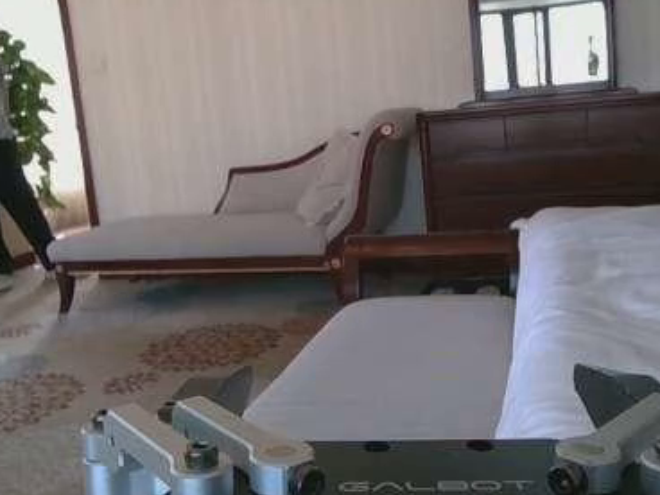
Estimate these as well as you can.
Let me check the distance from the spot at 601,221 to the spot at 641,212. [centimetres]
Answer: 12
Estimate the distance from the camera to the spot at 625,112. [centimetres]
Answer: 296
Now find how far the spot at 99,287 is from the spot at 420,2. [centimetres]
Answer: 244
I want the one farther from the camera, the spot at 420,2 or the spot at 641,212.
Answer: spot at 420,2
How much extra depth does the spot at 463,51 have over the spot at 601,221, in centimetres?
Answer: 207
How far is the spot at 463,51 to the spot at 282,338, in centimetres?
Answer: 175
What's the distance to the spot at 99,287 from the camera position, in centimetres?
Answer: 424
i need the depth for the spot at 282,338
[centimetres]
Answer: 299
